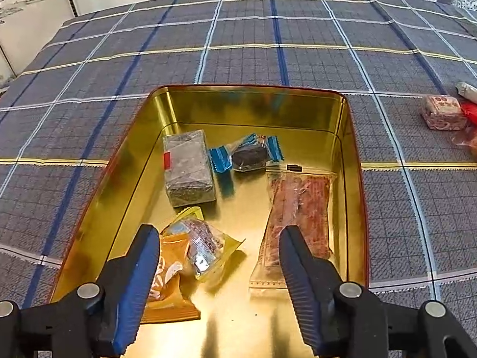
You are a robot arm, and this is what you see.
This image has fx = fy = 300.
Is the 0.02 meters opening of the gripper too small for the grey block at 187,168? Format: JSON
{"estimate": true}

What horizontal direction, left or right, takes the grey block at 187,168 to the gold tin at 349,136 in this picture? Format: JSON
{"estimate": "right"}

